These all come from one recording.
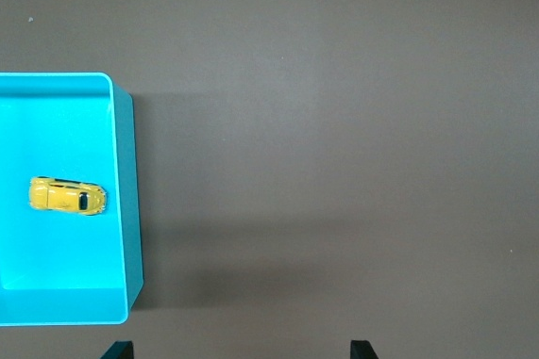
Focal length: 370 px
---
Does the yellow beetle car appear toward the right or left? Left
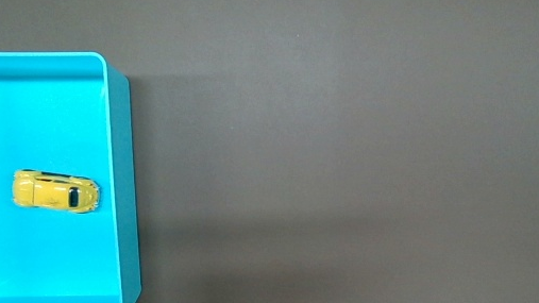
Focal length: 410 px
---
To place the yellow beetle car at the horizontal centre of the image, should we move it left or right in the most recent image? Right
